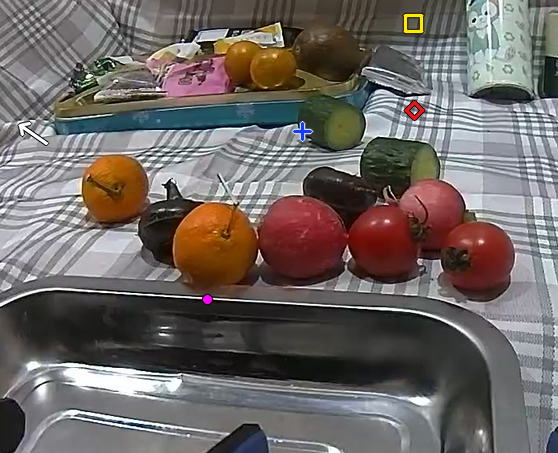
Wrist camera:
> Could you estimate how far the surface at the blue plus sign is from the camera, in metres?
0.451 m
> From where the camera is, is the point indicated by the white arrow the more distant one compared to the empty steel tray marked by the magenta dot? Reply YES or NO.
YES
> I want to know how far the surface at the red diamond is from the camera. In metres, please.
0.480 m
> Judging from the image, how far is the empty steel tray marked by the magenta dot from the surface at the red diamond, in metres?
0.296 m
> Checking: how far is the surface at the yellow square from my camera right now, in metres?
0.630 m
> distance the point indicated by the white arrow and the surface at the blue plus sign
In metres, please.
0.294 m
